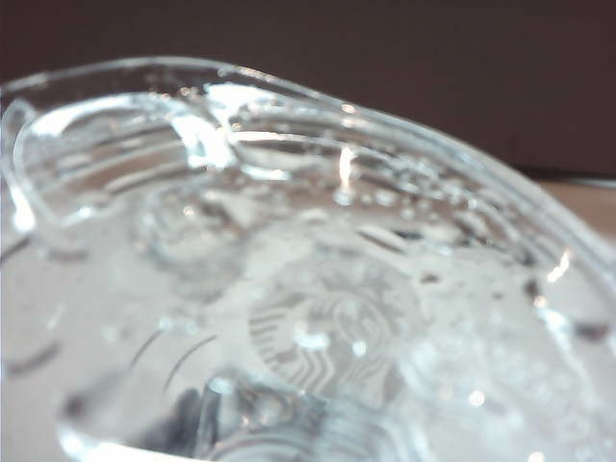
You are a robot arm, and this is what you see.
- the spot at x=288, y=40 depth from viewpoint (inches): 17
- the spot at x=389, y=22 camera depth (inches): 16
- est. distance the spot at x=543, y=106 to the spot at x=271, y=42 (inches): 11
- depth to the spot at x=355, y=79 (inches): 17
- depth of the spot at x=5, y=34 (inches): 17
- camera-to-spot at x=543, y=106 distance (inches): 18
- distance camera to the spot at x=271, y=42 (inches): 17
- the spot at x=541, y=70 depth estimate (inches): 17
